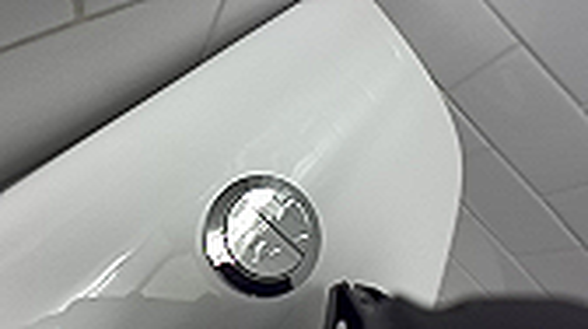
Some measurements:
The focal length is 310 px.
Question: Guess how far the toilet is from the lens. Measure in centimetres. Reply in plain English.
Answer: 17 cm or so.

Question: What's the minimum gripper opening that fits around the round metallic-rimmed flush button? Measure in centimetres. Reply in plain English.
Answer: It's about 6 cm across.

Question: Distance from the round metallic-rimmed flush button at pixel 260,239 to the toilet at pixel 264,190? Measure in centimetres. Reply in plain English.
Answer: Straight line: 3 cm.

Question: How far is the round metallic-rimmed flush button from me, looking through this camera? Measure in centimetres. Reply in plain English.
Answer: The camera is 16 cm from the round metallic-rimmed flush button.

